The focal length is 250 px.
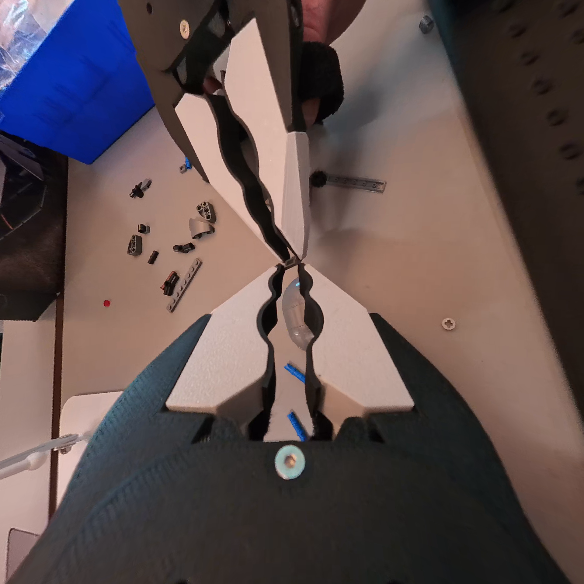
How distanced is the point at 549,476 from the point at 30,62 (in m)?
0.527

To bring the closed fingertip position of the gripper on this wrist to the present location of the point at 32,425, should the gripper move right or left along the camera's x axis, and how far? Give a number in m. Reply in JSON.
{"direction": "left", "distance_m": 0.360}

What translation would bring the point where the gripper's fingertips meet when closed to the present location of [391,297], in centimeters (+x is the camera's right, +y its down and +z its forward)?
(7.2, 1.9, 2.7)

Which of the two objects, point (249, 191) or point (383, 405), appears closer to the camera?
point (383, 405)

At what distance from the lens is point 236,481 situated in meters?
0.047

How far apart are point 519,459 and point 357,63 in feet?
1.024

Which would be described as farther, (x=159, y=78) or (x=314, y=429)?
(x=314, y=429)

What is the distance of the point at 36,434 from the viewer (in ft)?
1.096

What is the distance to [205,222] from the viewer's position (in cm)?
26.0

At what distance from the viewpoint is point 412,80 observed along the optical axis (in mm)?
193

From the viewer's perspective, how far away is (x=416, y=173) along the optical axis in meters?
0.183

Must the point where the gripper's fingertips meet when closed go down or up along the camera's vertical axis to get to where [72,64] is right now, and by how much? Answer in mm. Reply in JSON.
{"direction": "up", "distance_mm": 220}

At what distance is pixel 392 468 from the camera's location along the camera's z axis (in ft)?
0.158

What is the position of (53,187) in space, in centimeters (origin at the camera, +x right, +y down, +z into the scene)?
(-36.1, -15.8, 37.0)

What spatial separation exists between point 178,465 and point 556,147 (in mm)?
221

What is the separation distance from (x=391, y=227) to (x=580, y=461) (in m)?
0.169

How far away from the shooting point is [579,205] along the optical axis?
0.128 m

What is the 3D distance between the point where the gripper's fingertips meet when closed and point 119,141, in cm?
36.5

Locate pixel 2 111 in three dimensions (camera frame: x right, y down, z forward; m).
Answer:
(-0.320, -0.199, 0.271)

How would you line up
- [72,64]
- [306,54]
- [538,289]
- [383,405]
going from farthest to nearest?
[72,64] > [538,289] > [306,54] > [383,405]

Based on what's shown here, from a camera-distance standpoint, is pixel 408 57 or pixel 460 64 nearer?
pixel 460 64

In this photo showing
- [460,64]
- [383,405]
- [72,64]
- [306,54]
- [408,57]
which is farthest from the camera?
[72,64]

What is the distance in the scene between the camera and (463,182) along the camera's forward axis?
0.557 ft

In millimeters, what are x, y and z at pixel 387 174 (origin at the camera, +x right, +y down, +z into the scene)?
(74, -92, 191)

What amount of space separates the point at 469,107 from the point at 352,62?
111 millimetres

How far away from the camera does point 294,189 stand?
12.2 cm

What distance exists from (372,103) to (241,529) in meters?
0.265
